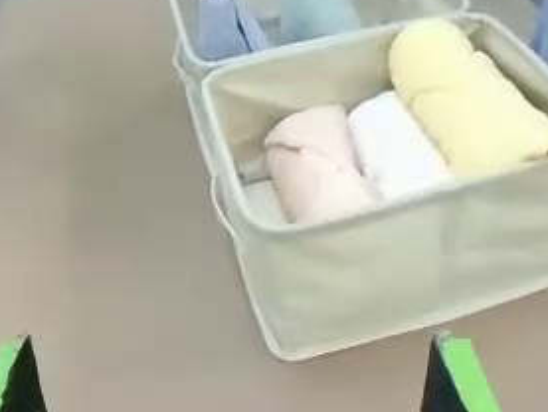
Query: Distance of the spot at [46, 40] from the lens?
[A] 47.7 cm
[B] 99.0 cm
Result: B
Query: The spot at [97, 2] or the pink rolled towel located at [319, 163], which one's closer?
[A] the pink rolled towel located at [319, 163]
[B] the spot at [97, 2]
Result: A
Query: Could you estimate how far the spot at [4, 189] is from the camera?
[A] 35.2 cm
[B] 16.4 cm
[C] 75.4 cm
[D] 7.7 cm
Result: C
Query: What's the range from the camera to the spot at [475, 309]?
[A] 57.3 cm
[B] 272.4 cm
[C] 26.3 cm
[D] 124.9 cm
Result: A
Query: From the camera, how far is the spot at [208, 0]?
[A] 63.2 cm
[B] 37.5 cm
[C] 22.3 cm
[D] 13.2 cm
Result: A
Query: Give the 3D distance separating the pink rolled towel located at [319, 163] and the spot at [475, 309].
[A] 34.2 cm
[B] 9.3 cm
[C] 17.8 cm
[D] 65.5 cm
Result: C
